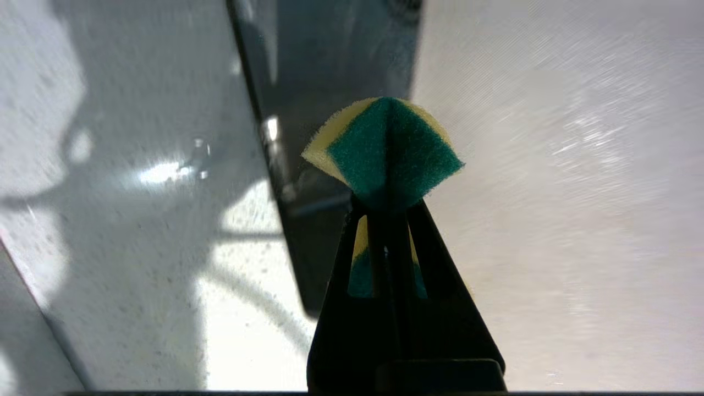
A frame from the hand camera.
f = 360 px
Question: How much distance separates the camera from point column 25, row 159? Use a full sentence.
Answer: Along the camera's viewing axis, point column 25, row 159 is 20.5 cm out.

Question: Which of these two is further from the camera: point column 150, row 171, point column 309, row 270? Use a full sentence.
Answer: In this photo, of point column 150, row 171 and point column 309, row 270, the more distant one is point column 309, row 270.

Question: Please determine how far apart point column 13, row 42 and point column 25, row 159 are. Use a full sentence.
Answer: Between point column 13, row 42 and point column 25, row 159, the distance is 6.3 cm.

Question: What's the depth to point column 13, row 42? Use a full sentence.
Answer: Point column 13, row 42 sits 19.1 cm from the camera.

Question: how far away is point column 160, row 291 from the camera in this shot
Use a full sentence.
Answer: The distance between the camera and point column 160, row 291 comes out to 24.8 cm.

